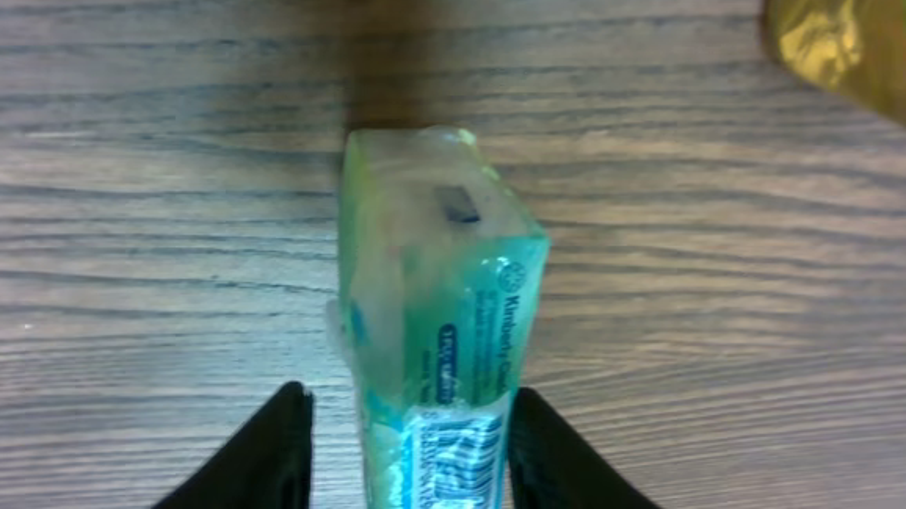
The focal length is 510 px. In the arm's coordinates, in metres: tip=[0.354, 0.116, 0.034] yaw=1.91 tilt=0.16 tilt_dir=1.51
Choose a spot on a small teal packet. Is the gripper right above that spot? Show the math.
Small teal packet: at (434, 390)
Where the gripper would land: (420, 411)
Offset right in the image ~ -0.001 m
Offset up in the image ~ 0.022 m
Image right, in the arm's axes = (cos(yaw), sin(yaw)) = (cos(1.91), sin(1.91)) = (-0.333, 0.943)
Image up, in the arm's axes = (-sin(yaw), cos(yaw)) = (-0.943, -0.333)
Move = offset right * image right + offset up * image up = -0.001 * (-0.333, 0.943) + 0.022 * (-0.943, -0.333) = (-0.020, -0.008) m
Goal = tip + move = (0.354, 0.116) + (-0.020, -0.008) = (0.334, 0.108) m
Distance to move = sqrt((-0.020)**2 + (-0.008)**2) = 0.022 m
Lined up (within 0.02 m)? 0.022 >= 0.02, so no
